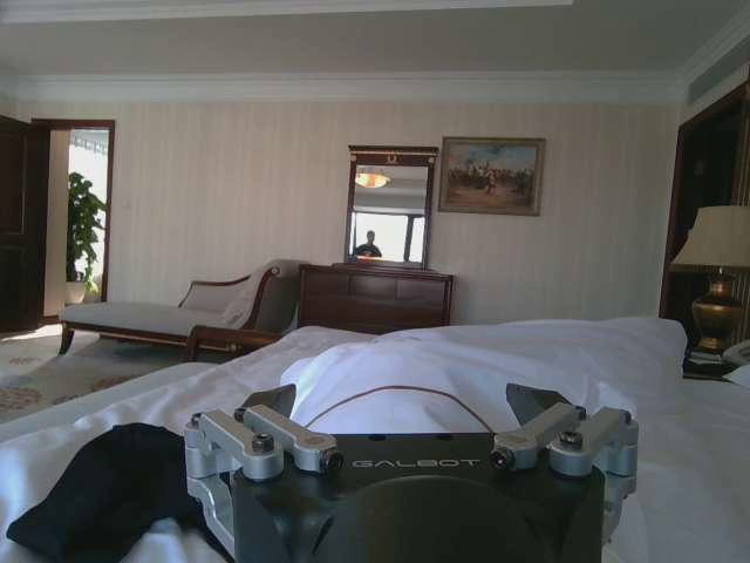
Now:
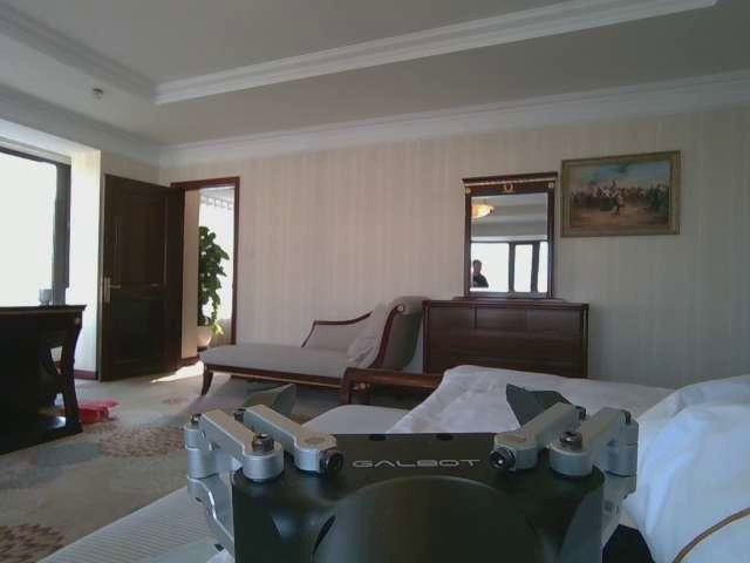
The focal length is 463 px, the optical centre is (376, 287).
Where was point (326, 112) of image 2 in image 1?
[210, 60]
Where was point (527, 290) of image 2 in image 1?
[402, 260]
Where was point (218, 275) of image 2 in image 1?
[94, 227]
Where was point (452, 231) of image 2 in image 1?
[336, 198]
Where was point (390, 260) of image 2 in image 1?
[274, 223]
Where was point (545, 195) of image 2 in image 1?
[425, 169]
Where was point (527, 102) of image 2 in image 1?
[415, 75]
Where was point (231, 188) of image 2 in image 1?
[105, 132]
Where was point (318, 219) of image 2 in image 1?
[200, 175]
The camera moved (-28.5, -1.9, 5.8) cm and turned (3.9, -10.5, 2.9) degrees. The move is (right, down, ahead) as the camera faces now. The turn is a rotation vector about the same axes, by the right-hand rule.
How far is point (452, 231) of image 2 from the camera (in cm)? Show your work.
Match in image 1: (336, 198)
Lens distortion: small
Corrected for the turn = (336, 198) rotated by (-3.9, 10.5, -2.9) degrees = (417, 230)
Disparity in x = 417 − 452 = -35 px
Pixels from centre = 417 − 376 = 41 px
Depth = (focal length × move right − pixels from centre × move ahead) / disparity = (463 × (-28.5) − 41 × 5.8) / (-35) = (-13195.5 − 237.8) / (-35) = -13433.3 / (-35) = 383.8 cm
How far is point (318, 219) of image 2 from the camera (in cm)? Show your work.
Match in image 1: (200, 175)
Lens distortion: small
Corrected for the turn = (200, 175) rotated by (-3.9, 10.5, -2.9) degrees = (289, 219)
Disparity in x = 289 − 318 = -29 px
Pixels from centre = 289 − 376 = -87 px
Depth = (focal length × move right − pixels from centre × move ahead) / disparity = (463 × (-28.5) − (-87) × 5.8) / (-29) = (-13195.5 − (-504.6)) / (-29) = -12690.9 / (-29) = 437.6 cm
